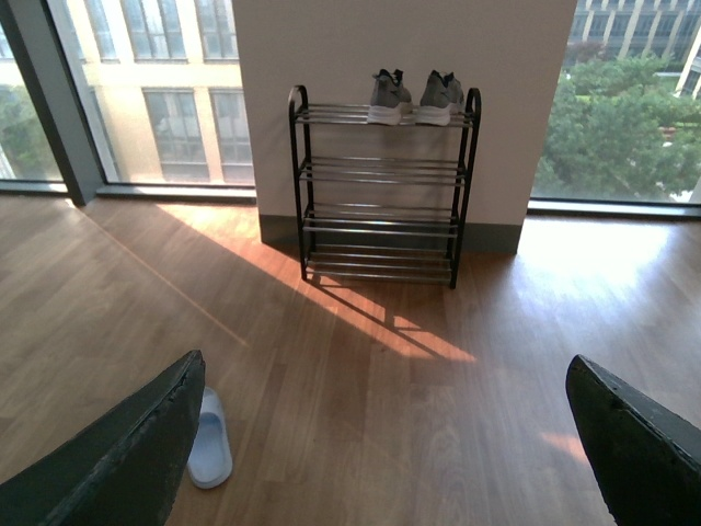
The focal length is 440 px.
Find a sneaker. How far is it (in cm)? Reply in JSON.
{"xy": [390, 103], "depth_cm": 115.6}
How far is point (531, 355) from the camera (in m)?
1.09
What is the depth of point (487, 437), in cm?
90.3
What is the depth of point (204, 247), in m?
1.56
